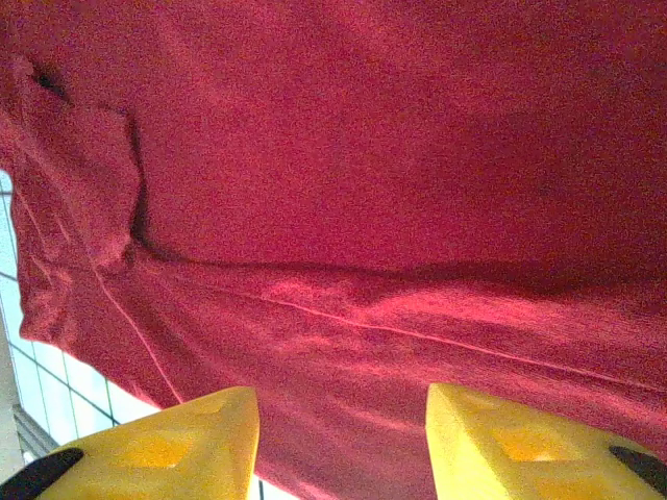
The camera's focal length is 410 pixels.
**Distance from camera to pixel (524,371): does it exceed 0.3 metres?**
No.

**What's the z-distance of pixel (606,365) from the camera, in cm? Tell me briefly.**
Along the camera's viewing axis, pixel (606,365) is 11.1 centimetres out.

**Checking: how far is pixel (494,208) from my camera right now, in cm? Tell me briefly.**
Pixel (494,208) is at a depth of 12.4 centimetres.

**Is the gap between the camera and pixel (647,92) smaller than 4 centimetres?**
No.

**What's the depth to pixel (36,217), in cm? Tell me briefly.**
The range from the camera to pixel (36,217) is 35.8 centimetres.

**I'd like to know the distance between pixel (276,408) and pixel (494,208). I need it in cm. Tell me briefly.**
Pixel (276,408) and pixel (494,208) are 14.3 centimetres apart.

